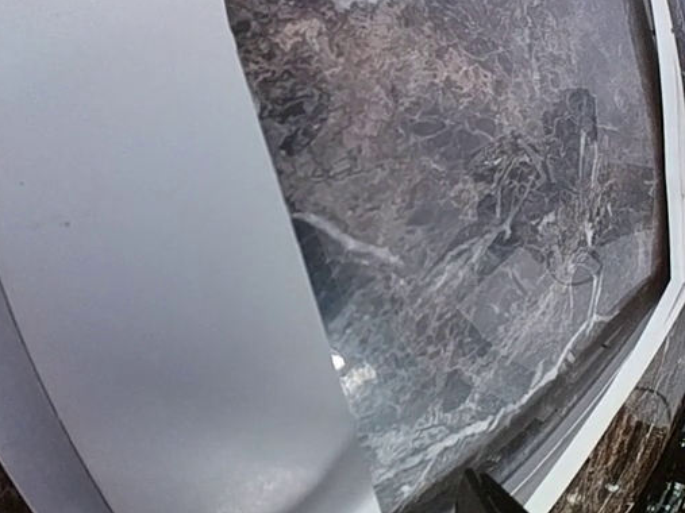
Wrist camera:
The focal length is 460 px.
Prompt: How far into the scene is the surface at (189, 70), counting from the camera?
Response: About 81 mm.

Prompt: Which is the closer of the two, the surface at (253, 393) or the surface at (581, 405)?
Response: The surface at (253, 393), I think.

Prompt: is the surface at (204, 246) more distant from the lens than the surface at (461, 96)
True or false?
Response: False.

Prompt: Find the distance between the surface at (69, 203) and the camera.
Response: Depth: 66 mm.

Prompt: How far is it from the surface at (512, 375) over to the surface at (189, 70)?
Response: They're about 163 mm apart.

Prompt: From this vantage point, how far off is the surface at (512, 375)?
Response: It's roughly 179 mm from the lens.

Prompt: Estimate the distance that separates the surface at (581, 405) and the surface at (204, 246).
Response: Best guess: 231 mm.

